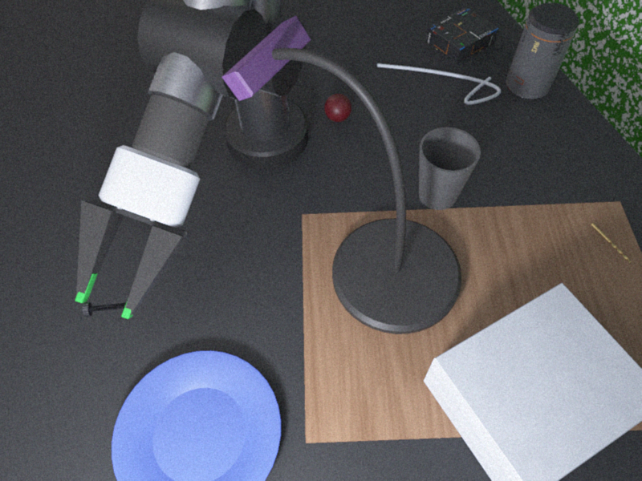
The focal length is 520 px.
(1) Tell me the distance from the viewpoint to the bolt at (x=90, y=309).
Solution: 52.6 centimeters
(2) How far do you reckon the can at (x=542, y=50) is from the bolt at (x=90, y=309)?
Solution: 65.6 centimeters
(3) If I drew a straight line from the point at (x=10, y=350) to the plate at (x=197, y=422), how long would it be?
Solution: 24.2 centimeters
